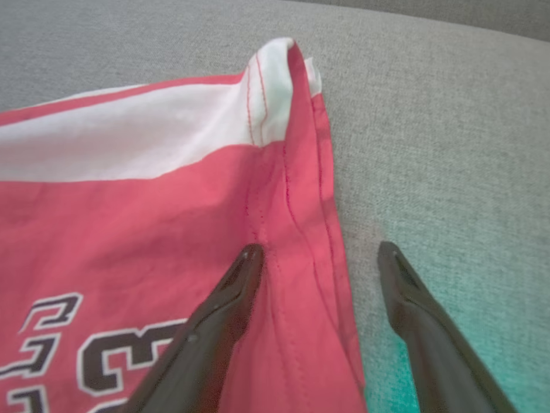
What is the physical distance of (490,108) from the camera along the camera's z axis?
0.123 metres

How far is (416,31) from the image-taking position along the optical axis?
156 millimetres

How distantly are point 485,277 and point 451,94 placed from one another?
0.290 feet

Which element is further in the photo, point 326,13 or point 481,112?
point 326,13

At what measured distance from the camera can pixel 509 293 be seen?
0.085m

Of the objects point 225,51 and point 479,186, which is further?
point 225,51

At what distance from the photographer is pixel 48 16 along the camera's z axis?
20.5 centimetres

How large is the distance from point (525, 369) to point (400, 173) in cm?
7.9

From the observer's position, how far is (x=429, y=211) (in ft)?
0.335

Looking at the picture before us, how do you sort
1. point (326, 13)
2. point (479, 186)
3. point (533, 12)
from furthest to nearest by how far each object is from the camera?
point (533, 12) → point (326, 13) → point (479, 186)

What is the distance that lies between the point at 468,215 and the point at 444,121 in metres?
0.046

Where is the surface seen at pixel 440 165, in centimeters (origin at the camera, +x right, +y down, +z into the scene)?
(6.7, -1.7, 11.1)

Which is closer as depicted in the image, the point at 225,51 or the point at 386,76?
the point at 386,76

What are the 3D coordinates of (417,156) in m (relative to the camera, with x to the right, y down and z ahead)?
(0.059, -0.021, 0.114)

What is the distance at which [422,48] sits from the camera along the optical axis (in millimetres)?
148

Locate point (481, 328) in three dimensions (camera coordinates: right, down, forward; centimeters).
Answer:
(6.7, 4.0, 8.2)

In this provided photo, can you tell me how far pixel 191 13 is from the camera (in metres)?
0.188

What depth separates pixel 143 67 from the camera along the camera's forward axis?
0.162 metres

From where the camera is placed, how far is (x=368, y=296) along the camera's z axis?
0.294 feet

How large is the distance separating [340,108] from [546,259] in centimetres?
10.1

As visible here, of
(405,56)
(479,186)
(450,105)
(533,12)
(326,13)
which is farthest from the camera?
(533,12)

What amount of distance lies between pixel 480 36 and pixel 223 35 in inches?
5.61
